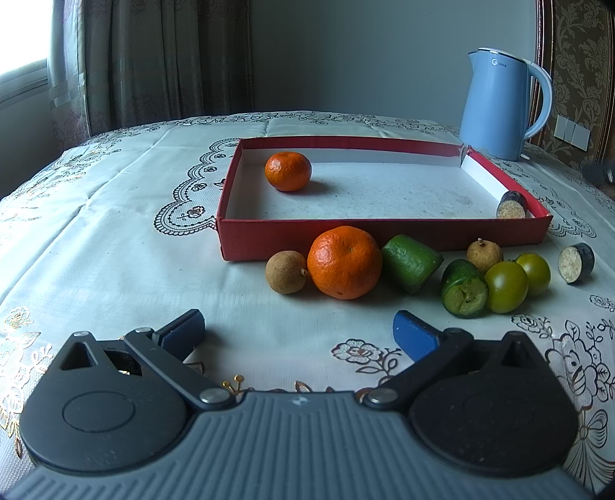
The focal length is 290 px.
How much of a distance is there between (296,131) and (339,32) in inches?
34.28

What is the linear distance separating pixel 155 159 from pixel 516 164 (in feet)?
2.192

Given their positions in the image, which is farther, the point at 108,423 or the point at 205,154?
the point at 205,154

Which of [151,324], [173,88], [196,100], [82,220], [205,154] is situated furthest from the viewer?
[196,100]

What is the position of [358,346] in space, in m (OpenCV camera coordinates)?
(0.030, 0.052, 0.138)

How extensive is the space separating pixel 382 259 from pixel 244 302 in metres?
0.086

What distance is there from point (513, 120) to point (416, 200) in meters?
0.401

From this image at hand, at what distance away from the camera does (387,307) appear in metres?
0.166

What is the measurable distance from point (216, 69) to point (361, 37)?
2.072 ft

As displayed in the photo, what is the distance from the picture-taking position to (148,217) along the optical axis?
0.799 feet

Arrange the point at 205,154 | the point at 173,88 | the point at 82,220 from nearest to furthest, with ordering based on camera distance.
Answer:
the point at 82,220 < the point at 205,154 < the point at 173,88

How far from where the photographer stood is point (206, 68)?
0.998 m

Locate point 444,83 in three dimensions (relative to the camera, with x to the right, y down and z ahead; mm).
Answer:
(592, -661, 937)

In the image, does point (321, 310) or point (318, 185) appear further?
point (318, 185)

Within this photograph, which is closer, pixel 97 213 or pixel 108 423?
pixel 108 423

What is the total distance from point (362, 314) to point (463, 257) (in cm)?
10.4

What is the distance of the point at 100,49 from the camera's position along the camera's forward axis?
0.496 meters

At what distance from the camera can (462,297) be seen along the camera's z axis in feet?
0.504

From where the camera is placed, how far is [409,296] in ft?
0.567

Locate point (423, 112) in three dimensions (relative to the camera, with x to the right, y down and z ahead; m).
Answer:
(0.523, -0.559, 1.053)

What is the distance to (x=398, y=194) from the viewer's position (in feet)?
0.938

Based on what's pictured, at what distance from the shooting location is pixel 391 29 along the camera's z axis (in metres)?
0.896

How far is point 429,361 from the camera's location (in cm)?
7.3
